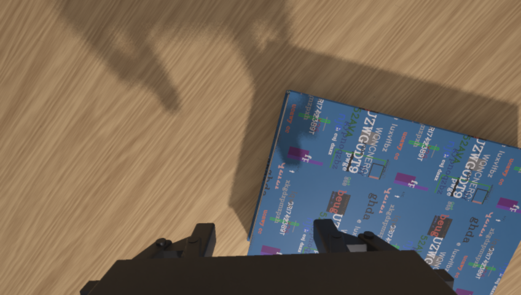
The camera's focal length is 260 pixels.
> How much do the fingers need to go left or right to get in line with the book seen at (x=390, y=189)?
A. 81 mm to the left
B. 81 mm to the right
B
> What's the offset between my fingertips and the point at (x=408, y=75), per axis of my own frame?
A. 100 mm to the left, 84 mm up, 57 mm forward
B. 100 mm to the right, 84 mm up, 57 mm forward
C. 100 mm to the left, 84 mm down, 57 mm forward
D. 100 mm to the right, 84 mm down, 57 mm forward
B
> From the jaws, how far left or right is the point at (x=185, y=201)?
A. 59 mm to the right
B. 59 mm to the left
B
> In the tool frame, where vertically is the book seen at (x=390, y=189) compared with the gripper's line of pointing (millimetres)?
12 mm up
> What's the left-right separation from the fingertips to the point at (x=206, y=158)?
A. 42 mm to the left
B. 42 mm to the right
A
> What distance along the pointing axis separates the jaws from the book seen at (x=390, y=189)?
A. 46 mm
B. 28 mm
B
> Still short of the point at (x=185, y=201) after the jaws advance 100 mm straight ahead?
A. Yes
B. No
B
